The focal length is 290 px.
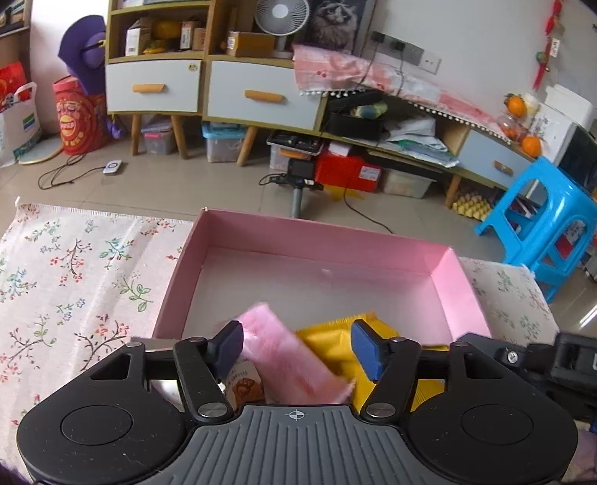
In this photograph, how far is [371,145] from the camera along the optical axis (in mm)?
931

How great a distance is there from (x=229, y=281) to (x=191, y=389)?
0.595 ft

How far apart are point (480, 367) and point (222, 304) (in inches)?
7.67

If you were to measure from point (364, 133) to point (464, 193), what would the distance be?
62.9 centimetres

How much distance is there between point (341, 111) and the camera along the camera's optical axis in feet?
2.822

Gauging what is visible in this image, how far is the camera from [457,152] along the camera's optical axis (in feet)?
3.068

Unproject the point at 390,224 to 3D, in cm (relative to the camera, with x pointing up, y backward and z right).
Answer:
(6.5, -96.7, 32.3)

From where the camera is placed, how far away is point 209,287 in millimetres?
234

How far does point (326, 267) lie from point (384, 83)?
799 millimetres

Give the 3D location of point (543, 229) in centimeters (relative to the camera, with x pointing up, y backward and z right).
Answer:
(6.0, -70.6, 83.2)

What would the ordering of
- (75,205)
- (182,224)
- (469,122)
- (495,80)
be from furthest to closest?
1. (495,80)
2. (469,122)
3. (75,205)
4. (182,224)

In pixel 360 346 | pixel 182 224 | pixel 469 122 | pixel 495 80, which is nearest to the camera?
pixel 360 346

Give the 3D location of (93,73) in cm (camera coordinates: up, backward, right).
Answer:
(64.9, -72.2, -76.2)

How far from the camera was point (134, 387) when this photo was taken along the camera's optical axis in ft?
0.196

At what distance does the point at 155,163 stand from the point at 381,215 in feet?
2.823

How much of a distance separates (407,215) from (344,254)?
845 millimetres

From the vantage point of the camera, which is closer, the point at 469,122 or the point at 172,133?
the point at 469,122

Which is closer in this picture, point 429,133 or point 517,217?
point 429,133

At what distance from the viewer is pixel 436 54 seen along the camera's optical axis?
914mm

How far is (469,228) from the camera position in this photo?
107.7 cm

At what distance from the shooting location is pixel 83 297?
0.656 feet

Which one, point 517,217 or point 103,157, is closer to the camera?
point 103,157

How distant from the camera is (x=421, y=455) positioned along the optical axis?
0.041m
